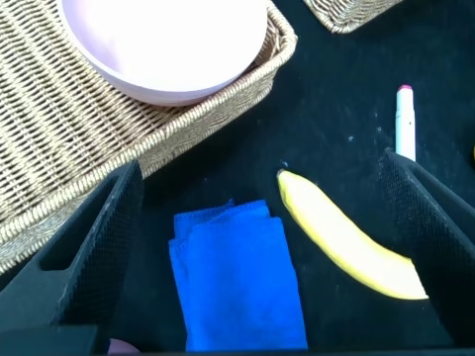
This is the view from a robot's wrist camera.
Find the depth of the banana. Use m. 0.267 m
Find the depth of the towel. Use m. 0.232 m
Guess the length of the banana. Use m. 0.151 m
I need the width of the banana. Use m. 0.036 m
